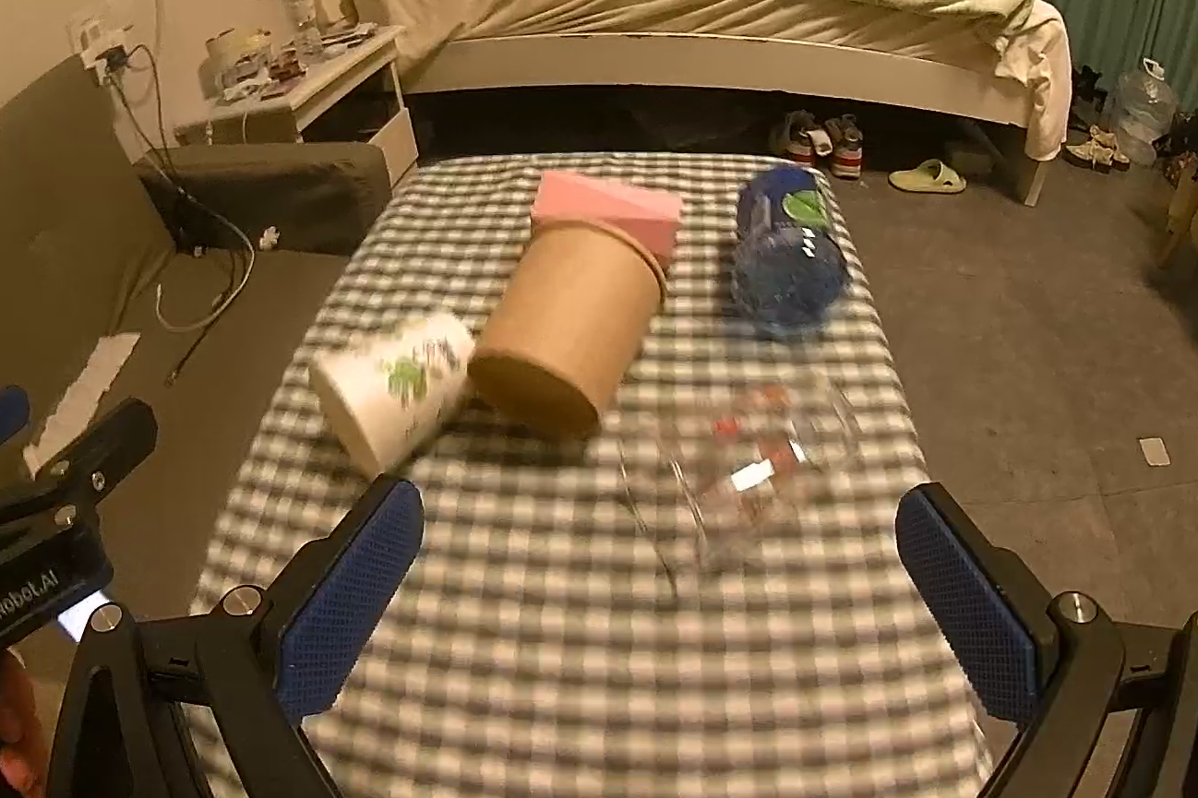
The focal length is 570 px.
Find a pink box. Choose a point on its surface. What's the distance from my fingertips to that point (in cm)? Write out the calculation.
Where the fingertips would meet: at (667, 475), depth ≈ 12.9 cm
Pink box: at (650, 216), depth ≈ 36.4 cm
Forward = object depth - fingertip depth = 36.4 - 12.9 = 23.5 cm
Right of the fingertips ≈ -0.9 cm
Down from the fingertips ≈ -10.2 cm
Straight-line distance = √(forward² + right² + down²) = √(23.5² + (-0.9)² + (-10.2)²) = 25.6 cm
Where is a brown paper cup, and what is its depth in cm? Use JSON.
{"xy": [557, 345], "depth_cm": 25.5}
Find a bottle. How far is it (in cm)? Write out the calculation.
Location: (788, 262)
Edges: (736, 251), (840, 251)
Size in the image = 840 - 736 = 104 px
Real size ≈ 6.2 cm
Distance = focal length · real size / size in the image = 570 · 6.2 / 104 = 34.0 cm
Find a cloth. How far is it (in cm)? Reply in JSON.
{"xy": [542, 720], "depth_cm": 18.9}
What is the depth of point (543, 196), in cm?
35.8
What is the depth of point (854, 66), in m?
1.245
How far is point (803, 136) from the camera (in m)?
1.445
